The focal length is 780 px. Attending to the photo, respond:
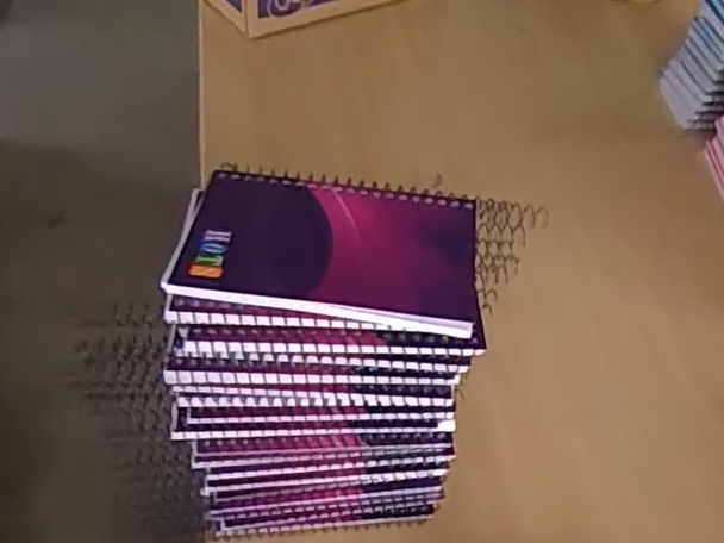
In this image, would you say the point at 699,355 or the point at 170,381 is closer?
the point at 170,381

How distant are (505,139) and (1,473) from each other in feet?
3.683

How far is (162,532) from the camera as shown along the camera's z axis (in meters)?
1.407

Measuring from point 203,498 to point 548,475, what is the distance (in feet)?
0.778

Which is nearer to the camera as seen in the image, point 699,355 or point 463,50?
point 699,355

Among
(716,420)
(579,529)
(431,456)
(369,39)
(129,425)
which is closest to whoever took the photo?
(129,425)

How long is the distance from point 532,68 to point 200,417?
77.7 centimetres

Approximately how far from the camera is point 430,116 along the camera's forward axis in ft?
3.255

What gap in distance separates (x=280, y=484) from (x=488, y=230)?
17.6 cm

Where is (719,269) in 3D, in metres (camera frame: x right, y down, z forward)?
(0.318, -0.002, 0.690)

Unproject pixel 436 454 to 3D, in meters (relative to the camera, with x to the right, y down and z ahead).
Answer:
(0.040, 0.097, 0.413)

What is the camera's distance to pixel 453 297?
1.047ft

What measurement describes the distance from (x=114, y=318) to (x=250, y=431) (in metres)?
0.095

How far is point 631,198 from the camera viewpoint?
0.792 meters

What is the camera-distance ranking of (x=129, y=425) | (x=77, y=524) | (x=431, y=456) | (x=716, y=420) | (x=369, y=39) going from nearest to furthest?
(x=129, y=425) < (x=431, y=456) < (x=716, y=420) < (x=369, y=39) < (x=77, y=524)

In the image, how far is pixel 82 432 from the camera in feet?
4.865

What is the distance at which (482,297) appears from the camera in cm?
45.7

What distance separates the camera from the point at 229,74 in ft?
3.290

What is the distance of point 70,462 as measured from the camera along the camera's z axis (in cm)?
146.4

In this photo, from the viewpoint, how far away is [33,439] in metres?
1.492

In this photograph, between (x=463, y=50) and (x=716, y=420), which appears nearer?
(x=716, y=420)

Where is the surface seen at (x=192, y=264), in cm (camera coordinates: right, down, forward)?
(-7.3, -0.3, 33.5)
